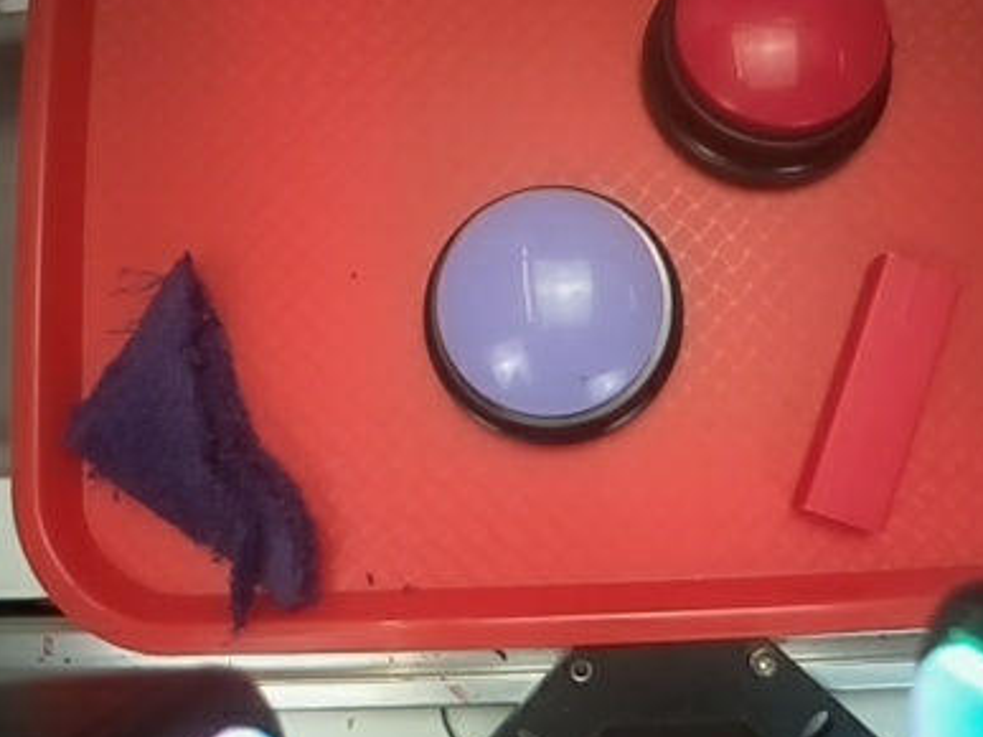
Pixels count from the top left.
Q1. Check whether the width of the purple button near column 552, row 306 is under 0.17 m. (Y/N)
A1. Y

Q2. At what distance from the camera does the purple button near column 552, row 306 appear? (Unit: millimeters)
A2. 259

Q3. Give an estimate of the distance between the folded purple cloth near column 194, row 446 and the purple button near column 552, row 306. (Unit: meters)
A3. 0.123

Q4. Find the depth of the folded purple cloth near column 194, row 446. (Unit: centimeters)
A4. 26.3

